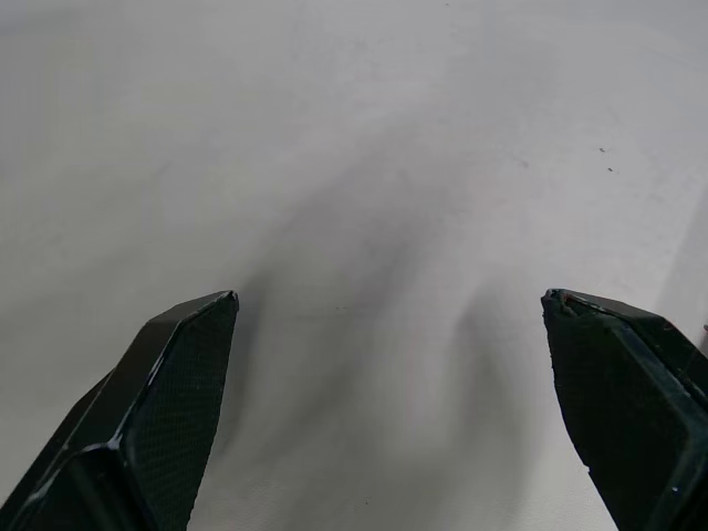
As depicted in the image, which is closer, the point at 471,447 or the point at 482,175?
the point at 471,447

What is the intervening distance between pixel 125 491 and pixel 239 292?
0.067 m

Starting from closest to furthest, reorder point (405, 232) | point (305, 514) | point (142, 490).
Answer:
point (142, 490) < point (305, 514) < point (405, 232)

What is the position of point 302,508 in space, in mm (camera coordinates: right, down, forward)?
(-10, 55, 98)

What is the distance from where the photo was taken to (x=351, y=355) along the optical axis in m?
0.118

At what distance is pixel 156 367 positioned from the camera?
65 millimetres

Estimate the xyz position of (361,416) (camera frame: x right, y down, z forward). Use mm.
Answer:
(3, 38, 110)

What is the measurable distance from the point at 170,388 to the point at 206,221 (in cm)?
7.3

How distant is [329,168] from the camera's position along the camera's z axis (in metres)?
0.148

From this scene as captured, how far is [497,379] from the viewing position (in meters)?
0.120

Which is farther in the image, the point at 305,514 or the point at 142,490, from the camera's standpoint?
the point at 305,514

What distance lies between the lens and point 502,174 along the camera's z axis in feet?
0.529

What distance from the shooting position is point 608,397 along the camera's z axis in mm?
72

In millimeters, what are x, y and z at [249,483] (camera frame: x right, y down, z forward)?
(-23, 50, 99)

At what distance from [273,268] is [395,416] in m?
0.053

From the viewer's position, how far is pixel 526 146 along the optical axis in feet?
0.564

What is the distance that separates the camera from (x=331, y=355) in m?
0.117

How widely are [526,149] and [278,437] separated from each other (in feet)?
0.459

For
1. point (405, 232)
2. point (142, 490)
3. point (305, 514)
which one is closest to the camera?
point (142, 490)

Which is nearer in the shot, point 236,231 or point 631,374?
point 631,374

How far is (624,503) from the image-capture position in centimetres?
6.7

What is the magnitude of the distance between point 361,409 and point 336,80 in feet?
0.416

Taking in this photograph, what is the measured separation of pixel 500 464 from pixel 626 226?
0.349 feet
